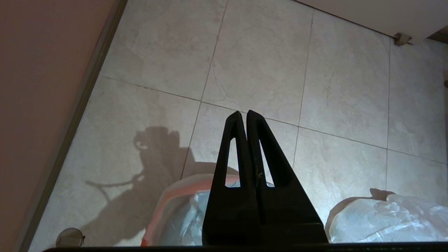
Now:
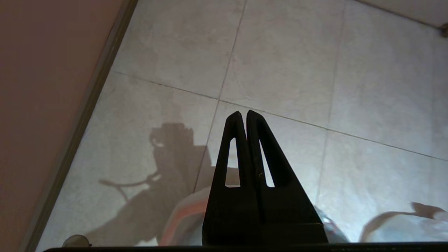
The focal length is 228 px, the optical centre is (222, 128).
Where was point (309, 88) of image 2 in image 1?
[282, 90]
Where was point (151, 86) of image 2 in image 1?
[138, 90]
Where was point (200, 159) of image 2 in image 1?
[185, 155]
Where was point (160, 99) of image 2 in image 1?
[146, 101]
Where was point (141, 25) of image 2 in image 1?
[127, 32]
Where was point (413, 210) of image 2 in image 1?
[371, 195]
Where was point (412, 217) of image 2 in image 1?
[370, 200]
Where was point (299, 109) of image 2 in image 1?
[273, 109]
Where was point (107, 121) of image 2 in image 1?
[97, 123]
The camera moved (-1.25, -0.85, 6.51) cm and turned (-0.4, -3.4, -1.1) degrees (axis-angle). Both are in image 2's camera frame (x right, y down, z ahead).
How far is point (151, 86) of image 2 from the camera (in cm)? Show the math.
Match in image 1: (138, 90)
Lens distortion: small
Without the rotation = (138, 90) rotated by (0.4, 3.4, 1.1) degrees = (154, 88)
Shift in x = 154 − 151 = 3 px, too small to triangulate
Estimated depth ≈ 63.4 cm
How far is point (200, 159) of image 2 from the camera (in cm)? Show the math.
Match in image 1: (185, 155)
Lens distortion: small
Without the rotation = (185, 155) rotated by (0.4, 3.4, 1.1) degrees = (198, 153)
Shift in y = 153 − 159 = -6 px, too small to triangulate
Estimated depth ≈ 59.3 cm
